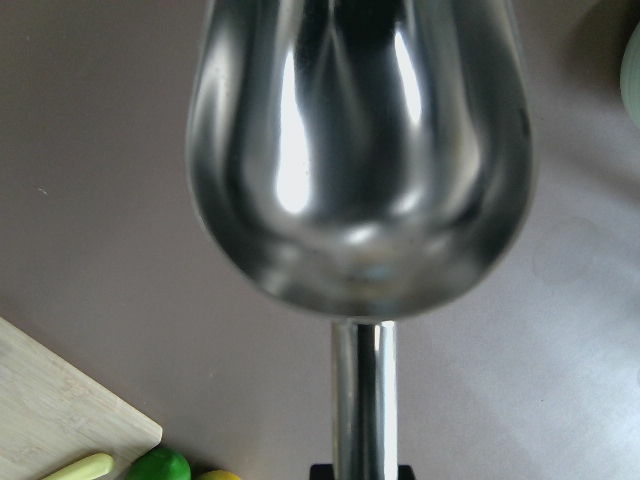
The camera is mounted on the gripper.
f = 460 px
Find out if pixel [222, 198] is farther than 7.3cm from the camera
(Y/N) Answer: Y
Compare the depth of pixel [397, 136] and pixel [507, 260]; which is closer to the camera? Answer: pixel [397, 136]
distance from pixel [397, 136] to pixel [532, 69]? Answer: 29.4cm
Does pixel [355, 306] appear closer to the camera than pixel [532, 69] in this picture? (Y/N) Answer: Y
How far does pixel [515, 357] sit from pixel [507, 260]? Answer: 11.9cm
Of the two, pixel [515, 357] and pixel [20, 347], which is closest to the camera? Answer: pixel [20, 347]
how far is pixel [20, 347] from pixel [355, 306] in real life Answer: 31.5cm
